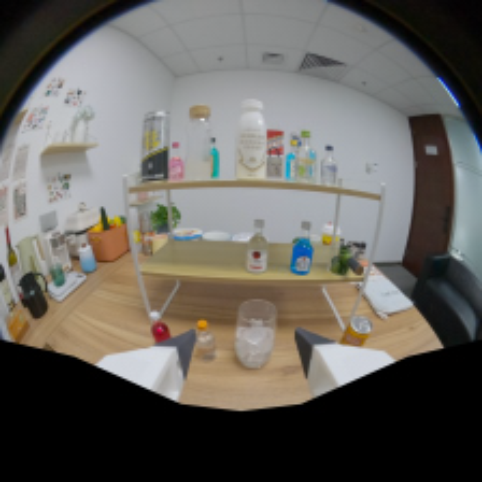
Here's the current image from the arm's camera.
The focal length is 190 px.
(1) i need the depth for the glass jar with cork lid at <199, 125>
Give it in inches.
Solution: 10.6 inches.
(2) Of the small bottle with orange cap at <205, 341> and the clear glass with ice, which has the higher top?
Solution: The clear glass with ice.
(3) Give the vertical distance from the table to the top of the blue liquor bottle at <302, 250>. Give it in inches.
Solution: 10.0 inches.
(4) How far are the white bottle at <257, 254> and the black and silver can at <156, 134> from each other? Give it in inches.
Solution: 11.3 inches.
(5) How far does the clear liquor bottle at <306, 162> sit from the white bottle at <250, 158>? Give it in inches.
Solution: 3.6 inches.
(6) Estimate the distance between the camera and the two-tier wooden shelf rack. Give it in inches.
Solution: 15.5 inches.
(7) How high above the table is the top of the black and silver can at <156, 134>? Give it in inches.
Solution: 18.1 inches.
